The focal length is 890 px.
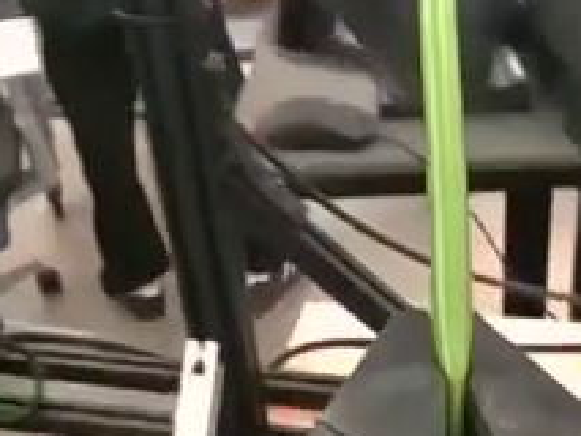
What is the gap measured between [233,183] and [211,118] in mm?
41

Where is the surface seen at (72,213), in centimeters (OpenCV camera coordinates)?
(-61.5, -1.3, 255.6)

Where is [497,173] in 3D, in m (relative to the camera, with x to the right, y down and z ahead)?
(0.199, -0.043, 0.830)

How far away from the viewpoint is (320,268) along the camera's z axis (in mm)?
518

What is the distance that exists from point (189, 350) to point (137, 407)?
11.2cm

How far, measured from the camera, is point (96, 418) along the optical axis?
0.655 m

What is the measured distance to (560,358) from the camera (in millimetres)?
655

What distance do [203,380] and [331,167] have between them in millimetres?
318

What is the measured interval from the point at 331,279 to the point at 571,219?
1.510ft

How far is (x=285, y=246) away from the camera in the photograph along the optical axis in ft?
1.687

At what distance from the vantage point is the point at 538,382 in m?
0.081

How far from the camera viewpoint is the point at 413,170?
0.828m

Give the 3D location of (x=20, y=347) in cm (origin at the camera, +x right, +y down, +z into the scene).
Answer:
(-21.4, 10.3, 72.0)

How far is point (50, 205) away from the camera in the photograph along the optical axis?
2.618 m

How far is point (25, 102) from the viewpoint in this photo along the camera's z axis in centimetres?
180.7

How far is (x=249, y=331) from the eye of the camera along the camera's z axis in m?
0.569

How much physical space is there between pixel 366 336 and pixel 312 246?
0.669 ft
